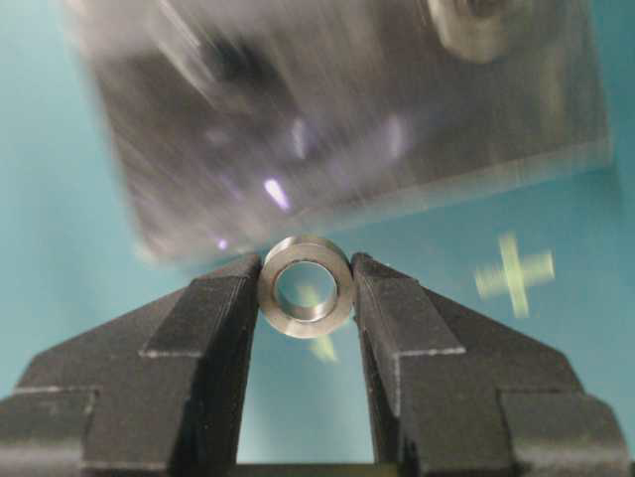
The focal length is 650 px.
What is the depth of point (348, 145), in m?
0.205
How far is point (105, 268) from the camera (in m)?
0.241
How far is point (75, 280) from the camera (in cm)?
24.3
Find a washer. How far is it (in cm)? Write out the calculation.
Position in the image: (294, 320)
Edges: (306, 236), (306, 338)
Span in the image = 338 - 236 = 102 px
Real span ≈ 2.6 cm
Distance from the camera = focal length · real span / span in the image = 650 · 2.6 / 102 = 16.6 cm
